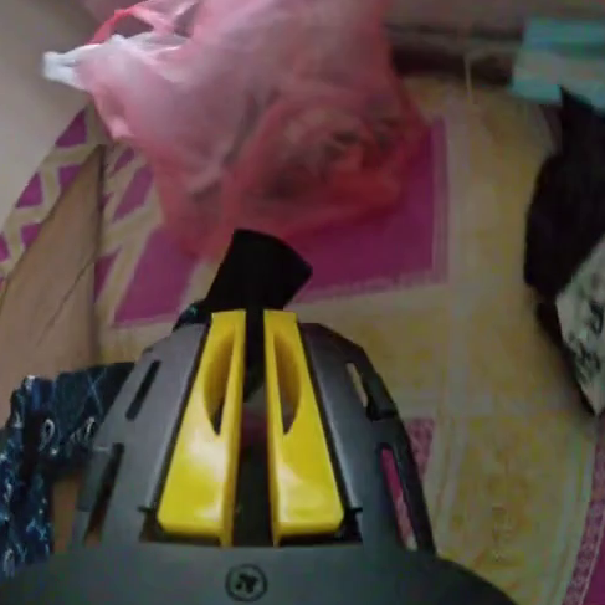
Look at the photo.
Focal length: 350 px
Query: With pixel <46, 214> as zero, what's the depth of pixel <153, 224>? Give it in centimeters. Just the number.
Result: -89.1
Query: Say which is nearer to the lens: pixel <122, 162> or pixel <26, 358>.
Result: pixel <26, 358>
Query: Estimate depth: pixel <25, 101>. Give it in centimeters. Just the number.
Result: 117.1
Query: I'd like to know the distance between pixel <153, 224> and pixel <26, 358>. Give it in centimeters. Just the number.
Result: 57.2
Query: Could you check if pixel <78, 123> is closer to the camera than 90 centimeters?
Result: No.
